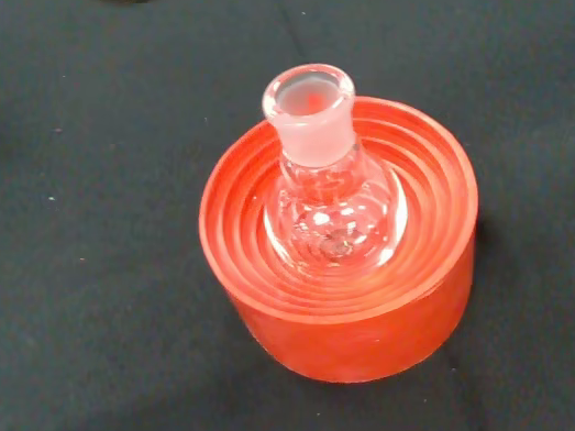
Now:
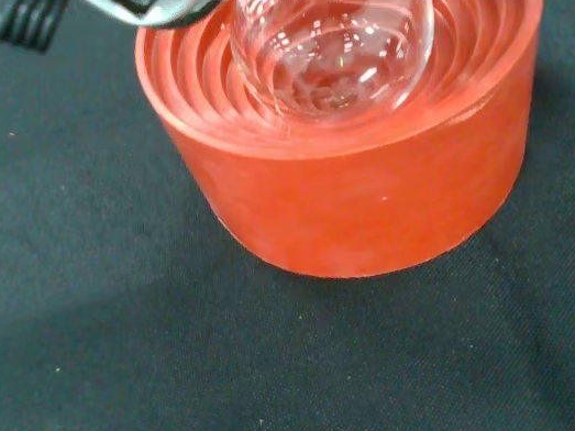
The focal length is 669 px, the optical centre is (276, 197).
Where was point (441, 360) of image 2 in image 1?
out of view
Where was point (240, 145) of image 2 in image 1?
[280, 311]
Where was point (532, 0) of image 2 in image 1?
[470, 206]
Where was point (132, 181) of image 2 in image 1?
[183, 303]
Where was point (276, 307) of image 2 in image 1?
[300, 406]
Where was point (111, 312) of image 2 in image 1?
[178, 411]
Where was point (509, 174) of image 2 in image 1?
[460, 308]
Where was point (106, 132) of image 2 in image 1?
[158, 259]
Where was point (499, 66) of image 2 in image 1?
[449, 258]
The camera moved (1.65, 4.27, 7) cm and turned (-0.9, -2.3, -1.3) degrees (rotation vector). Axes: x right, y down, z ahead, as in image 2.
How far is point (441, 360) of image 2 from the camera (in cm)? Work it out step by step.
Match in image 1: out of view, so can't triangulate
Estimated depth ≈ 15.3 cm
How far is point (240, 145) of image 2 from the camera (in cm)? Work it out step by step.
Match in image 1: (280, 311)
Lens distortion: small
Corrected for the turn = (280, 311) rotated by (0.9, 2.3, 1.3) degrees = (304, 301)
Disparity in y = 301 - 145 = 156 px
Pixels from centre = 301 - 197 = 104 px
Depth = (focal length * move down - pixels from centre * move ahead) / disparity = (669 * 4.27 - 104 * 7) / 156 = (2856.63 - 728) / 156 = 2128.63 / 156 = 13.6 cm
